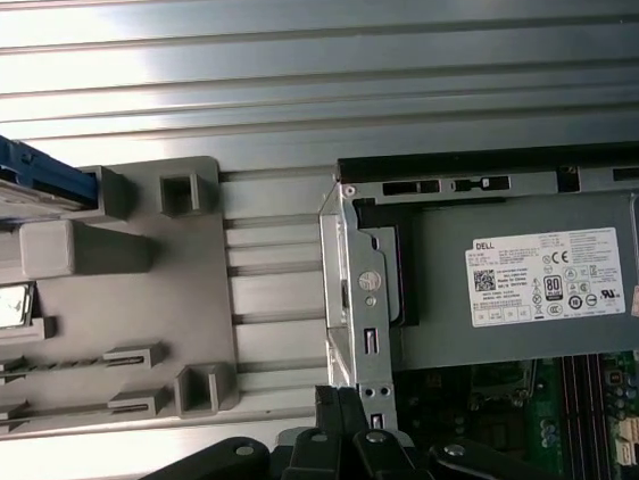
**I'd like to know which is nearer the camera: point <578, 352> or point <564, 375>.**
Point <578, 352> is the nearer one.

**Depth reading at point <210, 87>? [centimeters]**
The camera is 37.4 centimetres from point <210, 87>.

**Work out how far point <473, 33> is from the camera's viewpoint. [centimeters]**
The depth is 38.7 centimetres.

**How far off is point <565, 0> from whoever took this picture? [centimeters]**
About 39.3 centimetres from the camera.

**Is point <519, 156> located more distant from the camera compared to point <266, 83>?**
no

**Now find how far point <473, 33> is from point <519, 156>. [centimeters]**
~22.6 centimetres

